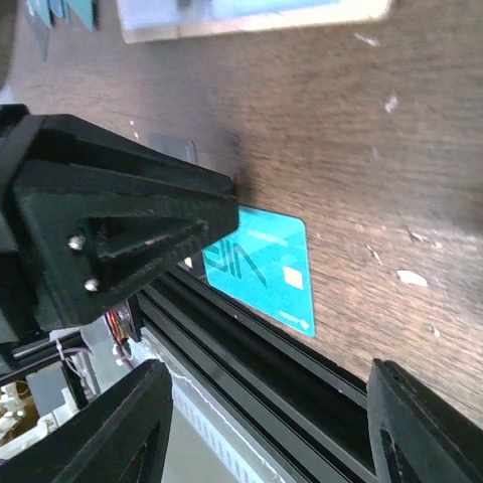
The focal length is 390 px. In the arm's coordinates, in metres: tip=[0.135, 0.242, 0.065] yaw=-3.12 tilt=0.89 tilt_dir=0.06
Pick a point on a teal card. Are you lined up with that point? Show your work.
Teal card: pixel (258, 264)
Where the gripper would land, going straight down: (404, 300)
Offset right in the image ≈ -0.074 m
Offset up in the image ≈ -0.020 m (measured parallel to the ground, though from here the point appears above the landing spot)
Image right, in the arm's axes = (cos(yaw), sin(yaw)) = (cos(-3.12), sin(-3.12)) = (-1.000, -0.022)
Image up, in the arm's axes = (-sin(yaw), cos(yaw)) = (0.022, -1.000)
Move = offset right × image right + offset up × image up = -0.074 × (-1.000, -0.022) + (-0.020) × (0.022, -1.000) = (0.074, 0.022) m
Target = tip + move = (0.135, 0.242) + (0.074, 0.022) = (0.209, 0.264) m
Length of the move = √(0.074² + 0.022²) = 0.077 m
Lined up (within 0.02 m)? 0.077 ≥ 0.02, so no
